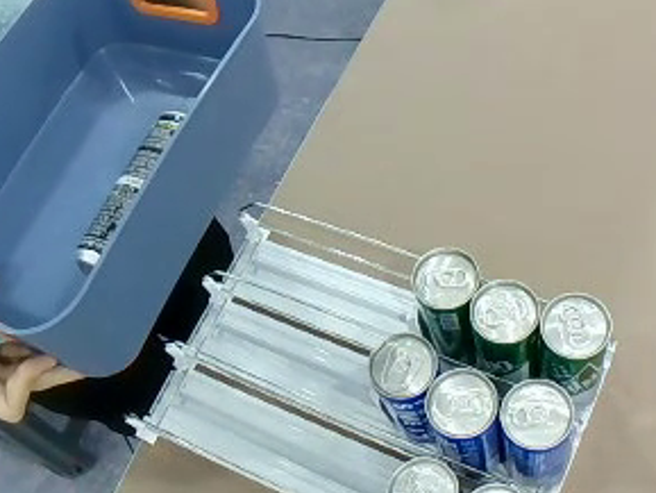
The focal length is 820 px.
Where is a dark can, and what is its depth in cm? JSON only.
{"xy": [402, 362], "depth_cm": 59.3}
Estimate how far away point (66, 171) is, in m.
0.609
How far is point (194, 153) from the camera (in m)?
0.500
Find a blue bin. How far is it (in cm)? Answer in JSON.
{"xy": [14, 173], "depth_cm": 59.3}
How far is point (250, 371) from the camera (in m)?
0.761
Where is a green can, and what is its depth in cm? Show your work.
Location: (575, 316)
Edges: (541, 346), (609, 346)
Size in pixels = 609 - 541 = 68 px
Actual size: about 5.0 cm
Distance from the camera = focal length * actual size / size in pixels = 820 * 5.0 / 68 = 60.3 cm
